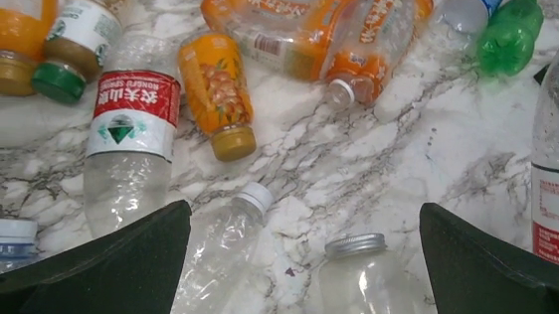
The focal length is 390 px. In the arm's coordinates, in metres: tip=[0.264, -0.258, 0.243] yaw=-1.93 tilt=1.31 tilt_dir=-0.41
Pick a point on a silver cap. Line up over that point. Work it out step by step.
Silver cap: at (356, 244)
Going straight down, the gripper lands at: (265, 285)
Offset right in the image ≈ 0.068 m
Offset up in the image ≈ 0.026 m
Image right, in the arm's axes = (cos(yaw), sin(yaw)) = (cos(-1.93), sin(-1.93)) = (-0.352, -0.936)
Image up, in the arm's axes = (-sin(yaw), cos(yaw)) = (0.936, -0.352)
Move = offset right · image right + offset up · image up = 0.068 · (-0.352, -0.936) + 0.026 · (0.936, -0.352) = (0.000, -0.073) m
Target = tip + move = (0.264, -0.258) + (0.000, -0.073) = (0.264, -0.331) m
Length of the move = √(0.000² + (-0.073)²) = 0.073 m
Lined up already (within 0.02 m)? 0.073 ≥ 0.02, so no
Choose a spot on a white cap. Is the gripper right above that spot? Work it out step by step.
White cap: at (257, 196)
Going straight down, the gripper lands at: (265, 285)
Offset right in the image ≈ -0.013 m
Offset up in the image ≈ 0.072 m
Image right, in the arm's axes = (cos(yaw), sin(yaw)) = (cos(-1.93), sin(-1.93)) = (-0.352, -0.936)
Image up, in the arm's axes = (-sin(yaw), cos(yaw)) = (0.936, -0.352)
Move = offset right · image right + offset up · image up = -0.013 · (-0.352, -0.936) + 0.072 · (0.936, -0.352) = (0.072, -0.013) m
Target = tip + move = (0.264, -0.258) + (0.072, -0.013) = (0.336, -0.271) m
Length of the move = √(0.072² + (-0.013)²) = 0.073 m
Lined up (within 0.02 m)? 0.073 ≥ 0.02, so no
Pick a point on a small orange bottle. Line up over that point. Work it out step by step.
Small orange bottle: at (218, 93)
Going straight down, the gripper lands at: (265, 285)
Offset right in the image ≈ -0.054 m
Offset up in the image ≈ 0.154 m
Image right, in the arm's axes = (cos(yaw), sin(yaw)) = (cos(-1.93), sin(-1.93)) = (-0.352, -0.936)
Image up, in the arm's axes = (-sin(yaw), cos(yaw)) = (0.936, -0.352)
Move = offset right · image right + offset up · image up = -0.054 · (-0.352, -0.936) + 0.154 · (0.936, -0.352) = (0.163, -0.004) m
Target = tip + move = (0.264, -0.258) + (0.163, -0.004) = (0.427, -0.262) m
Length of the move = √(0.163² + (-0.004)²) = 0.163 m
Lined up already (within 0.02 m)? 0.163 ≥ 0.02, so no
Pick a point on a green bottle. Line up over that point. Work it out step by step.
Green bottle: at (509, 34)
Going straight down, the gripper lands at: (265, 285)
Offset right in the image ≈ 0.247 m
Offset up in the image ≈ 0.263 m
Image right, in the arm's axes = (cos(yaw), sin(yaw)) = (cos(-1.93), sin(-1.93)) = (-0.352, -0.936)
Image up, in the arm's axes = (-sin(yaw), cos(yaw)) = (0.936, -0.352)
Move = offset right · image right + offset up · image up = 0.247 · (-0.352, -0.936) + 0.263 · (0.936, -0.352) = (0.159, -0.324) m
Target = tip + move = (0.264, -0.258) + (0.159, -0.324) = (0.423, -0.582) m
Length of the move = √(0.159² + (-0.324)²) = 0.361 m
Lined up already (within 0.02 m)? 0.361 ≥ 0.02, so no
